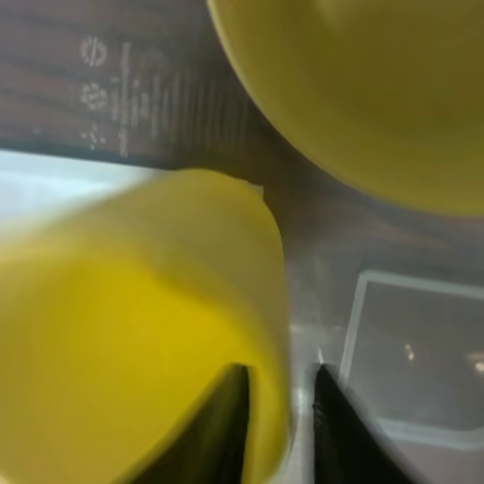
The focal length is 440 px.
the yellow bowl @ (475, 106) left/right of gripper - Right.
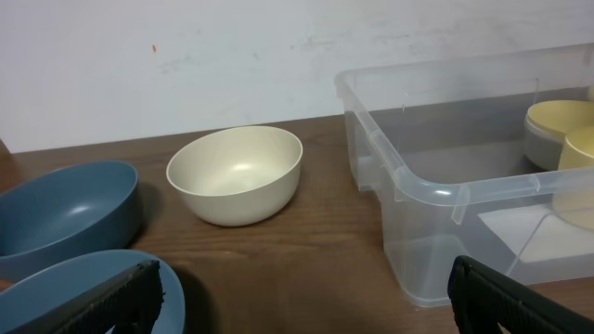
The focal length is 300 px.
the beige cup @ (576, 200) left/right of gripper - Right.
